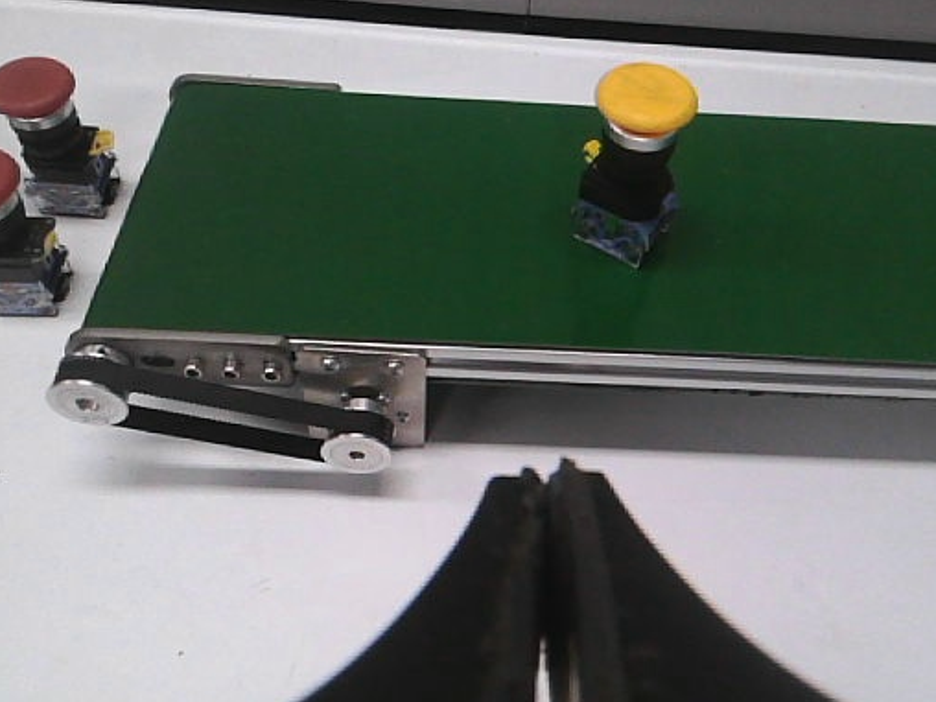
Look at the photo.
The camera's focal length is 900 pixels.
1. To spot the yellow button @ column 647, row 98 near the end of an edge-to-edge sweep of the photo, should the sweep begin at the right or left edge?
left
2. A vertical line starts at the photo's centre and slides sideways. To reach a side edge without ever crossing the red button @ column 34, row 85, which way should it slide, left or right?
right
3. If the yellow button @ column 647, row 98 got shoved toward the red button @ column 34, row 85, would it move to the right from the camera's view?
no
